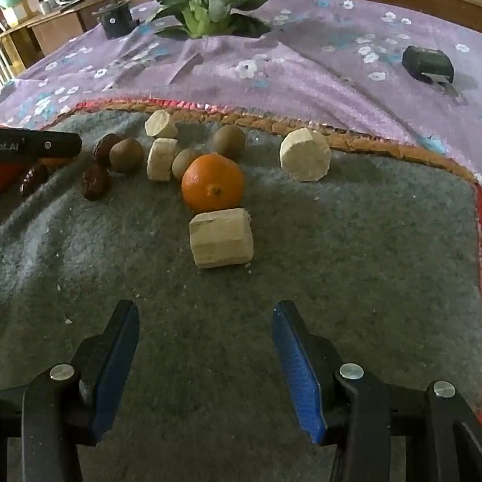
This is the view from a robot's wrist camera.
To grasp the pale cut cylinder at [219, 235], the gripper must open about 2.9 cm.
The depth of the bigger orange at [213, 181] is 16.5 cm.
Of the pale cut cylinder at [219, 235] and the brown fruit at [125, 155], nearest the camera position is the pale cut cylinder.
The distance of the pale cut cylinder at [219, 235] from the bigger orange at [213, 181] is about 3.1 cm.
